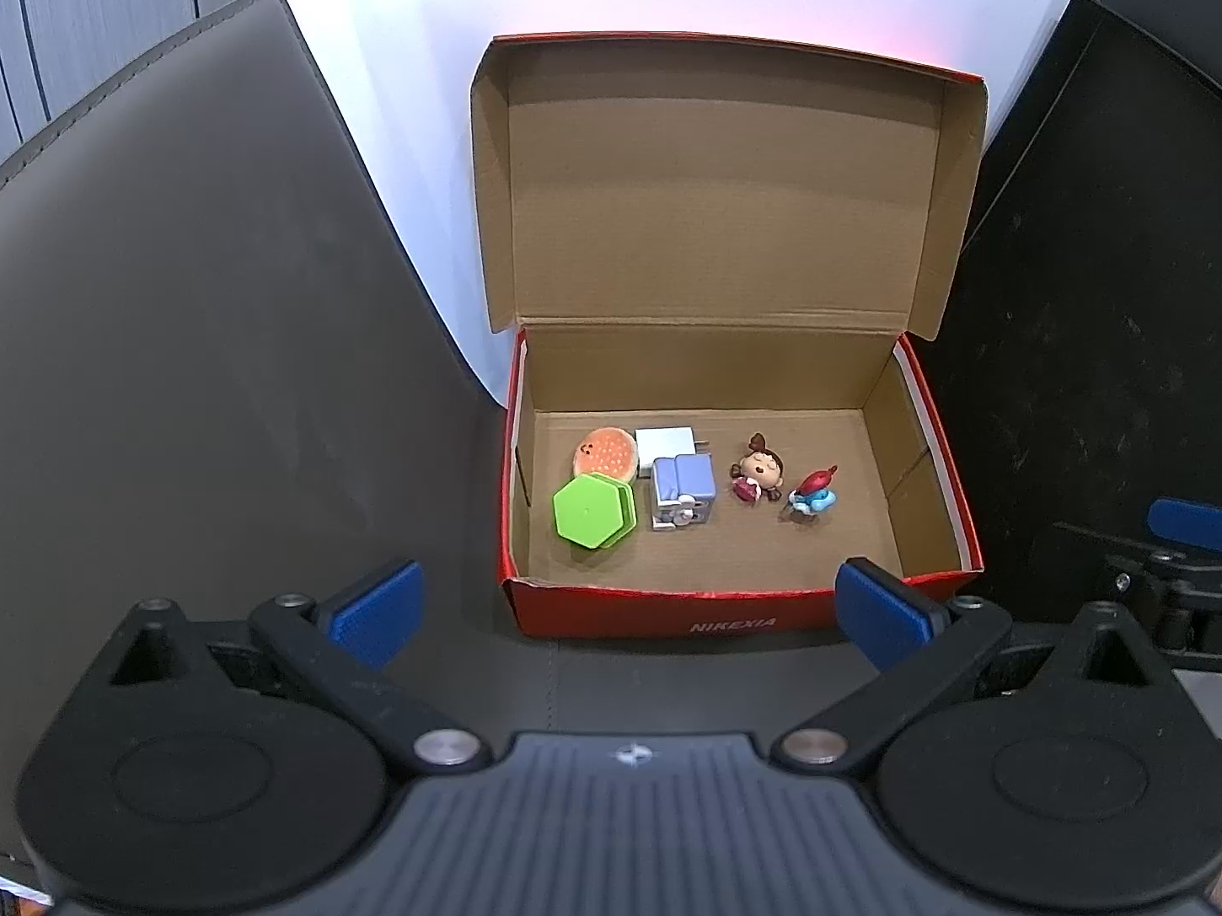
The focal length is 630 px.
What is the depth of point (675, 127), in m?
0.365
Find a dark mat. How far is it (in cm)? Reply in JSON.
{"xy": [216, 388], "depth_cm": 19.5}
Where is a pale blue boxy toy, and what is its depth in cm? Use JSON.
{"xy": [682, 491], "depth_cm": 44.9}
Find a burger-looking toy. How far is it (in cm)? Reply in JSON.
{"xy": [607, 453], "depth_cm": 47.8}
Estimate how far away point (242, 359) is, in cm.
21.2
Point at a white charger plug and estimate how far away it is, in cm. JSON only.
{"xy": [665, 440], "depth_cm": 49.9}
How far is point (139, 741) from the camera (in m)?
0.048
